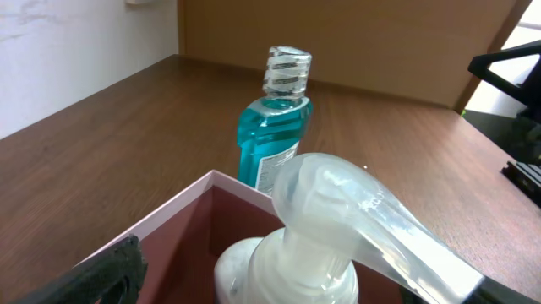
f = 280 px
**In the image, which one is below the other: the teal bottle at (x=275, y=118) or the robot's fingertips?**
The robot's fingertips.

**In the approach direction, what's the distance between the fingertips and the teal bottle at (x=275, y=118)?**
12.5cm.

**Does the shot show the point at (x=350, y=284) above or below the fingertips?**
Below.

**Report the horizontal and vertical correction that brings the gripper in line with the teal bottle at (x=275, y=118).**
Right by 0.4cm; up by 0.5cm.

